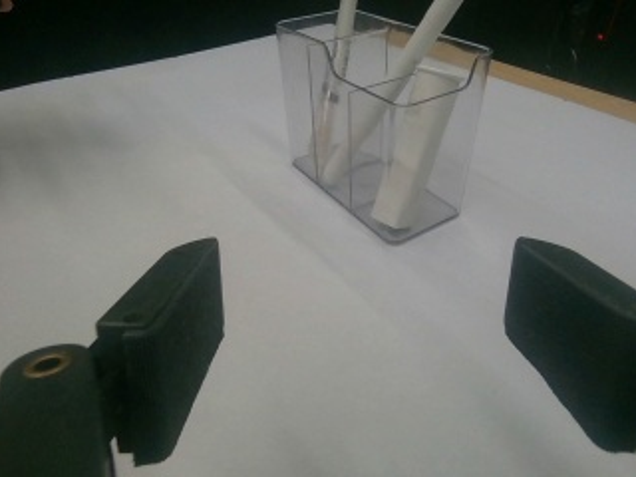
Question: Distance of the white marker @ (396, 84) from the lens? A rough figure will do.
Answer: 25 cm.

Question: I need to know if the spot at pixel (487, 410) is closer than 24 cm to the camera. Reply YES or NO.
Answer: YES.

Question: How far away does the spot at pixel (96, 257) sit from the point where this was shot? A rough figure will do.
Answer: 26 cm.

